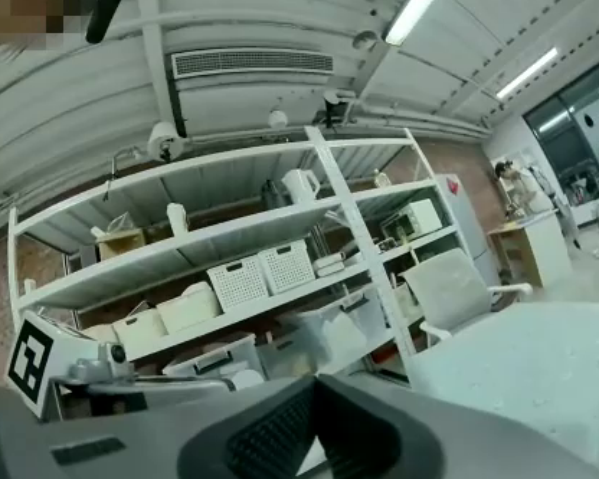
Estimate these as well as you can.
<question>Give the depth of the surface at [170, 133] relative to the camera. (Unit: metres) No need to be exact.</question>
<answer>1.15 metres</answer>
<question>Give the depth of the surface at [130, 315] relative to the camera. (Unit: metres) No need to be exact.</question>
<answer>0.88 metres</answer>
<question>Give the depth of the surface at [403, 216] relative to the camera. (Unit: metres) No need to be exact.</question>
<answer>1.59 metres</answer>
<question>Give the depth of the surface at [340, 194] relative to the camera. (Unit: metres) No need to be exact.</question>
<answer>1.29 metres</answer>
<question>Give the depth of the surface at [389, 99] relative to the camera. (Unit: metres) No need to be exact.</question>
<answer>2.58 metres</answer>
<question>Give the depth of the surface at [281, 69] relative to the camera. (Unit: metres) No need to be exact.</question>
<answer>1.48 metres</answer>
